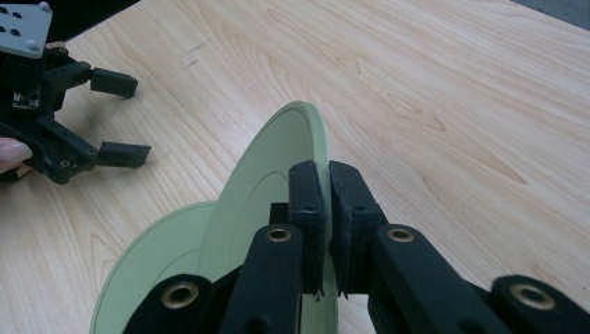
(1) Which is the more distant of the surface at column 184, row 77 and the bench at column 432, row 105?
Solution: the surface at column 184, row 77
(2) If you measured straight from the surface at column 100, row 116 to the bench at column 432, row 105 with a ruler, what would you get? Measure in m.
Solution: 0.336 meters
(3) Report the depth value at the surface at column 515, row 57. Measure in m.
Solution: 0.289 meters
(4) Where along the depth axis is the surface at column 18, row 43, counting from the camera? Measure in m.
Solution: 0.193 meters
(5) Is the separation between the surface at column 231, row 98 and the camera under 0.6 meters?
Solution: yep
